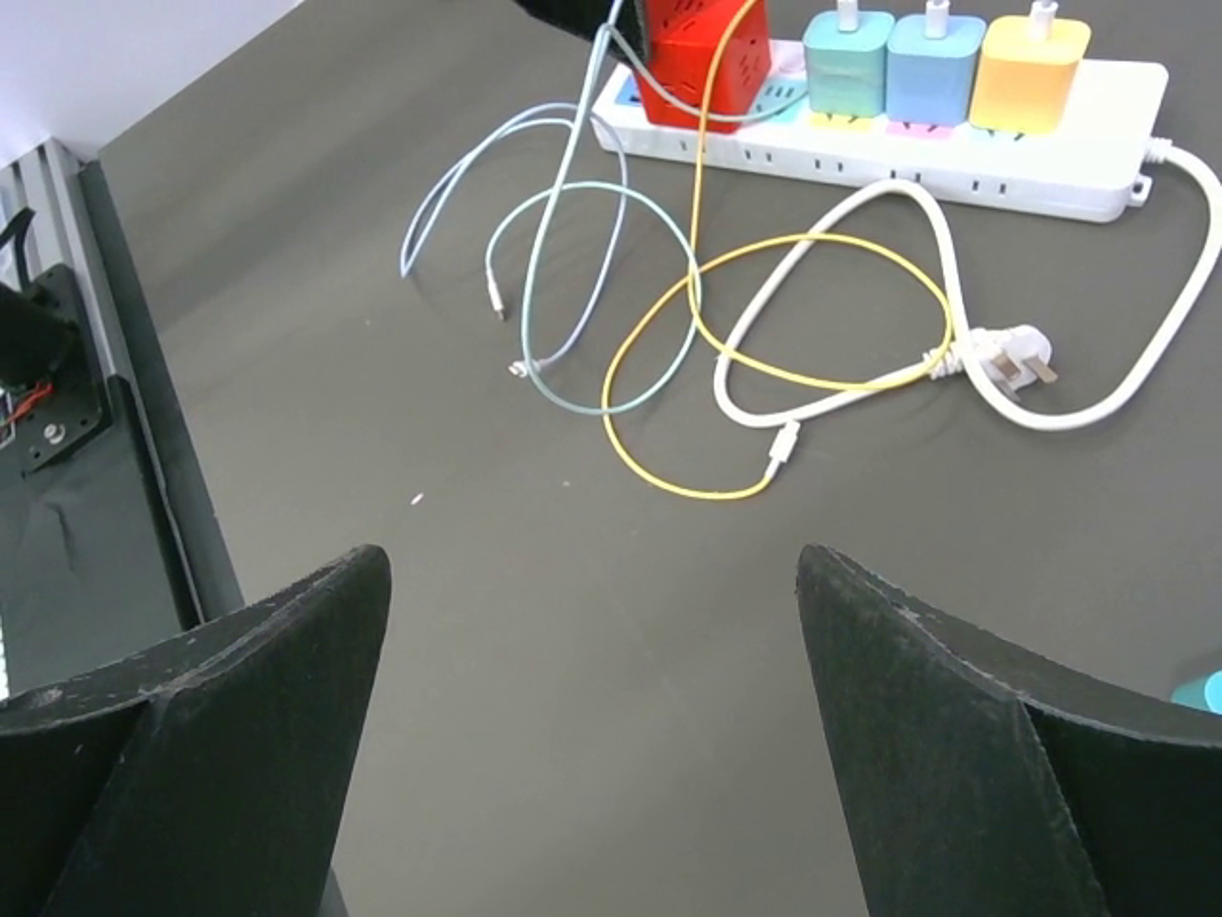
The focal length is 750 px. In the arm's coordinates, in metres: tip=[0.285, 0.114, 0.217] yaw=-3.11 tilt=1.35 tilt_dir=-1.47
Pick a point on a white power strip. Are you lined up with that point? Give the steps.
White power strip: pixel (1079, 172)
Spot straight below the gripper: (724, 715)
Gap right in the image ≈ 0.192 m
Gap up in the image ≈ 0.235 m
Image right, in the arm's axes = (cos(yaw), sin(yaw)) = (cos(-3.11), sin(-3.11)) = (-1.000, -0.032)
Image up, in the arm's axes = (-sin(yaw), cos(yaw)) = (0.032, -1.000)
Move = gap right × image right + gap up × image up = 0.192 × (-1.000, -0.032) + 0.235 × (0.032, -1.000) = (-0.184, -0.241) m
Target = tip + move = (0.285, 0.114) + (-0.184, -0.241) = (0.101, -0.127) m
Distance to move = √((-0.184)² + (-0.241)²) = 0.303 m
Lined up (within 0.02 m)? 0.303 ≥ 0.02, so no
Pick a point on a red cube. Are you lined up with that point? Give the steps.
Red cube: pixel (690, 56)
Spot straight below the gripper: (724, 715)
Gap right in the image ≈ 0.015 m (measured parallel to the ground, though from here the point appears left of the landing spot)
Gap up in the image ≈ 0.319 m
Image right, in the arm's axes = (cos(yaw), sin(yaw)) = (cos(-3.11), sin(-3.11)) = (-1.000, -0.032)
Image up, in the arm's axes = (-sin(yaw), cos(yaw)) = (0.032, -1.000)
Move = gap right × image right + gap up × image up = 0.015 × (-1.000, -0.032) + 0.319 × (0.032, -1.000) = (-0.005, -0.319) m
Target = tip + move = (0.285, 0.114) + (-0.005, -0.319) = (0.280, -0.205) m
Distance to move = √((-0.005)² + (-0.319)²) = 0.319 m
Lined up (within 0.02 m)? 0.319 ≥ 0.02, so no
